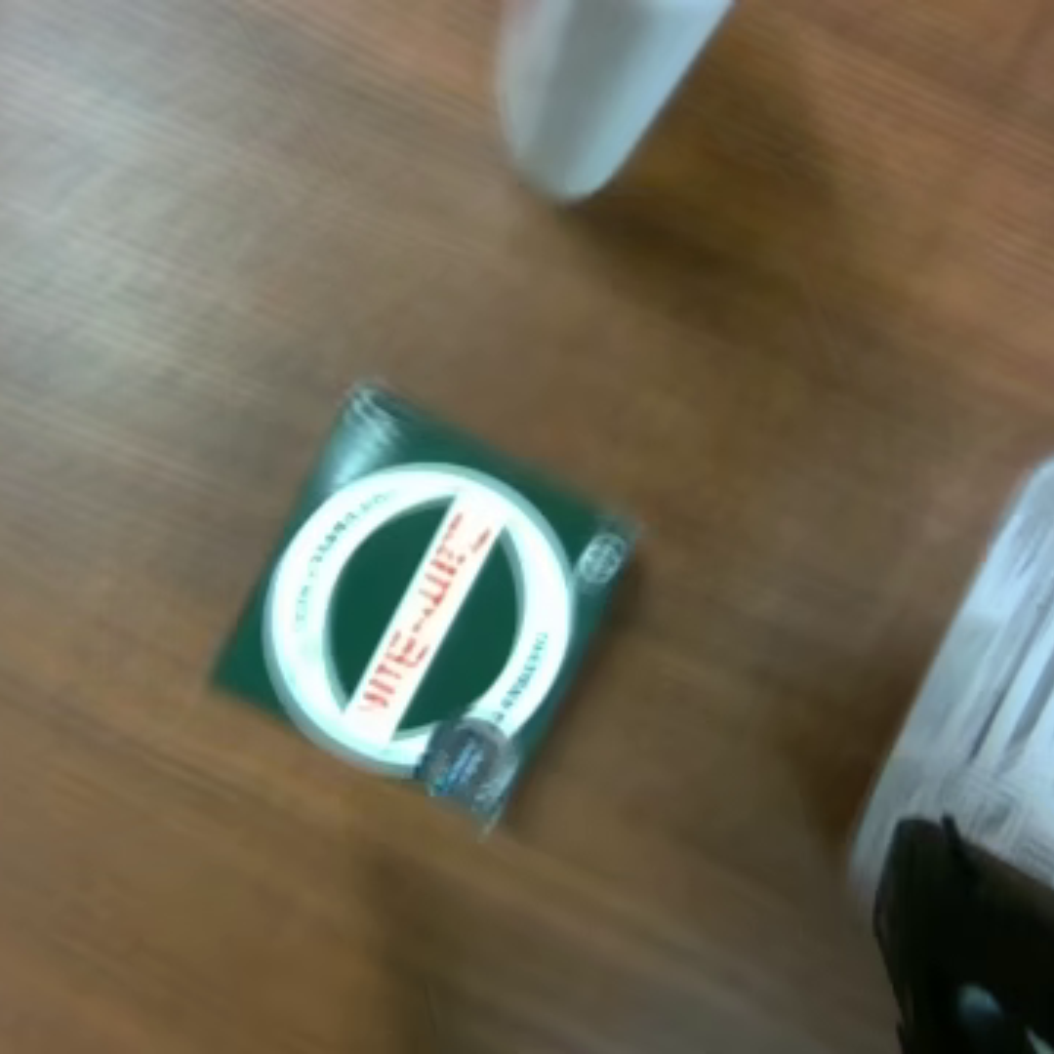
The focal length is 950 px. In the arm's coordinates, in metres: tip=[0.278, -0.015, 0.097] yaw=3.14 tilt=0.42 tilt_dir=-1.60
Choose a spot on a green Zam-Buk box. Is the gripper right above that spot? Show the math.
Green Zam-Buk box: at (428, 604)
Where the gripper would land: (417, 691)
Error right in the image ≈ 0.002 m
Error up in the image ≈ 0.016 m
Image right, in the arm's axes = (cos(yaw), sin(yaw)) = (cos(3.14), sin(3.14)) = (-1.000, 0.002)
Image up, in the arm's axes = (-sin(yaw), cos(yaw)) = (-0.002, -1.000)
Move = error right × image right + error up × image up = 0.002 × (-1.000, 0.002) + 0.016 × (-0.002, -1.000) = (-0.002, -0.016) m
Goal = tip + move = (0.278, -0.015) + (-0.002, -0.016) = (0.276, -0.031) m
Distance to move = √((-0.002)² + (-0.016)²) = 0.016 m
Lined up (within 0.02 m)? 0.016 < 0.02, so yes
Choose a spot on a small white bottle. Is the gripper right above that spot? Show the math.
Small white bottle: at (595, 57)
Where the gripper would land: (417, 691)
Error right in the image ≈ 0.025 m
Error up in the image ≈ 0.099 m
Image right, in the arm's axes = (cos(yaw), sin(yaw)) = (cos(3.14), sin(3.14)) = (-1.000, 0.002)
Image up, in the arm's axes = (-sin(yaw), cos(yaw)) = (-0.002, -1.000)
Move = error right × image right + error up × image up = 0.025 × (-1.000, 0.002) + 0.099 × (-0.002, -1.000) = (-0.025, -0.099) m
Goal = tip + move = (0.278, -0.015) + (-0.025, -0.099) = (0.253, -0.114) m
Distance to move = √((-0.025)² + (-0.099)²) = 0.102 m
Lined up (within 0.02 m)? 0.102 ≥ 0.02, so no
